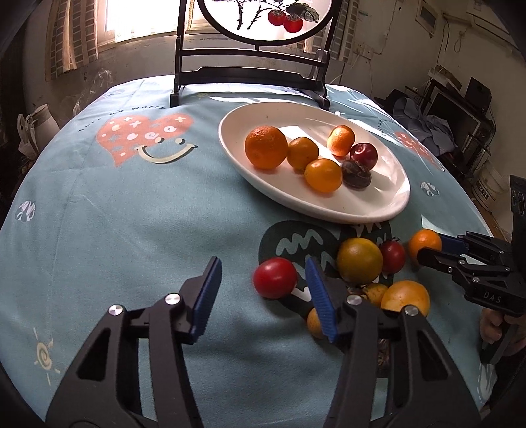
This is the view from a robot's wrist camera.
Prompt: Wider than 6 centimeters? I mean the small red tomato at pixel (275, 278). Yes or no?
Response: no

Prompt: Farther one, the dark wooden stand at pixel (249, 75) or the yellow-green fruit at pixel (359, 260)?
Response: The dark wooden stand, I'd say.

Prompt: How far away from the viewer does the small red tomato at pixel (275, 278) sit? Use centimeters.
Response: That's 12.7 centimeters.

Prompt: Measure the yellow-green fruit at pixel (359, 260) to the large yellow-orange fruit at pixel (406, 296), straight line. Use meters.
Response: I'd say 0.047 meters.

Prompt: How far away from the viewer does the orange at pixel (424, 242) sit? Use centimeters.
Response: I'd estimate 15.1 centimeters.

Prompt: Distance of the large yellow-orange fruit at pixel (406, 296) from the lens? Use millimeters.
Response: Maybe 99 millimeters.

